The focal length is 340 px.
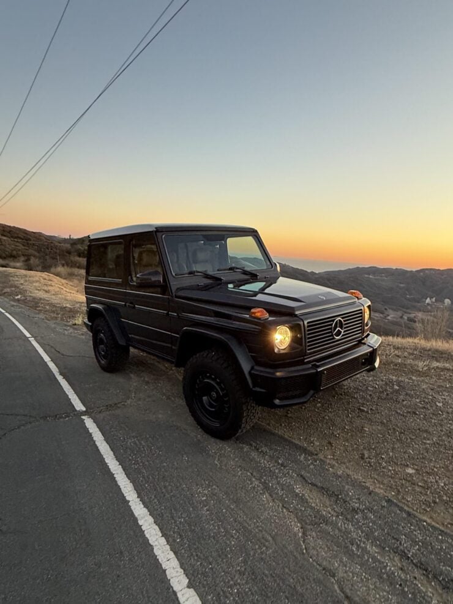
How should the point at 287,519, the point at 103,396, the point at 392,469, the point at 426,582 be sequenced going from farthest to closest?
the point at 103,396 → the point at 392,469 → the point at 287,519 → the point at 426,582

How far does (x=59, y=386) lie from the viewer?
4938 mm

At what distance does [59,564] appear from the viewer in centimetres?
207

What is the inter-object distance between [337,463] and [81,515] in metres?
2.12

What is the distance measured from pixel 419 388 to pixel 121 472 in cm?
393

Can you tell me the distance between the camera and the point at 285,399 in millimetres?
2977

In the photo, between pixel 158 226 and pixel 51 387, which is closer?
pixel 158 226

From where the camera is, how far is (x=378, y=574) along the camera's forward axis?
198 centimetres

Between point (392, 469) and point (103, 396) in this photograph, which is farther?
point (103, 396)

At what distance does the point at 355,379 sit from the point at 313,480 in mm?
2394

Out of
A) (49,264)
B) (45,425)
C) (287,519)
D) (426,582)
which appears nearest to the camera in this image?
(426,582)

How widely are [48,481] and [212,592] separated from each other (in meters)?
1.72

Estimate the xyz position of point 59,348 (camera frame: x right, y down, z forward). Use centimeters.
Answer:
(-346, 96, 695)

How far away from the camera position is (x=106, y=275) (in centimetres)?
521

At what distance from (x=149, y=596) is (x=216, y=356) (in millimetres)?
1855

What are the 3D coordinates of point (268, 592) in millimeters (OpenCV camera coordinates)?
(234, 1620, 1877)

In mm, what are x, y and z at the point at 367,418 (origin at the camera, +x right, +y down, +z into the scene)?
(1578, 1308, 3760)

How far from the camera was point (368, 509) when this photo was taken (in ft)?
8.11

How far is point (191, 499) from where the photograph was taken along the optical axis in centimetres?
261

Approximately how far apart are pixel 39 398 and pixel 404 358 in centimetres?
591

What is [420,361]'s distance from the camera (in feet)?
19.4

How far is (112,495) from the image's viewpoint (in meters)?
2.65

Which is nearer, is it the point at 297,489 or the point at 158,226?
the point at 297,489
